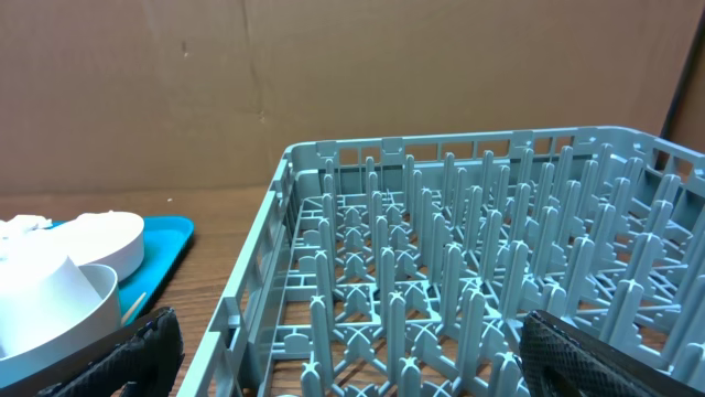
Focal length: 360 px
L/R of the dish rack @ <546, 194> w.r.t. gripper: right
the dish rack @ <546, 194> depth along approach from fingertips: 33 cm
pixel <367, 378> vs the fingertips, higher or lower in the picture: lower
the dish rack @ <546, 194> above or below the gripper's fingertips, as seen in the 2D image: above
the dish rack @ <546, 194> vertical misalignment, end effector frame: down 11 cm
